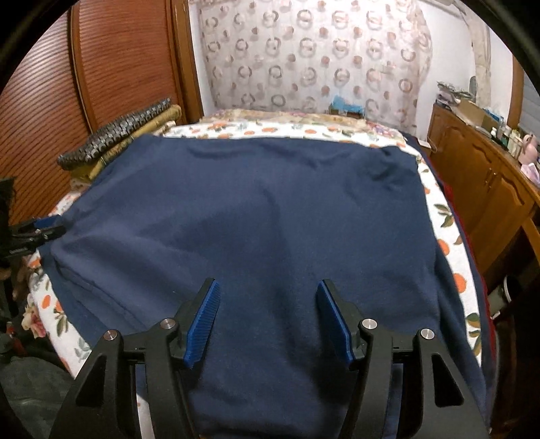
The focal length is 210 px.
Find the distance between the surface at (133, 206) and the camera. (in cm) 21 centimeters
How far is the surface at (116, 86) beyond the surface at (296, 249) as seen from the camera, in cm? 50 centimeters
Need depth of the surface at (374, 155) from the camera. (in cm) 20 centimeters
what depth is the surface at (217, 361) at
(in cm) 10 centimeters
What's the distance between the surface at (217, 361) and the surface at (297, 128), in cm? 38 centimeters
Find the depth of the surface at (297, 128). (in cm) 36 centimeters
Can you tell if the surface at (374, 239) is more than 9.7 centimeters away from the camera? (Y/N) Y
